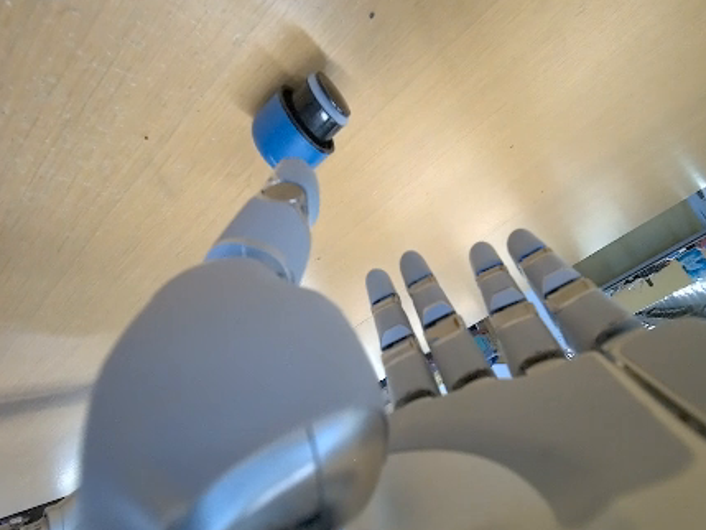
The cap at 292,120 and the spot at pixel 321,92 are 0.021 metres apart.
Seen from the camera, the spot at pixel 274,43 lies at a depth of 0.206 metres.
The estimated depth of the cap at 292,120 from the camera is 0.209 metres.
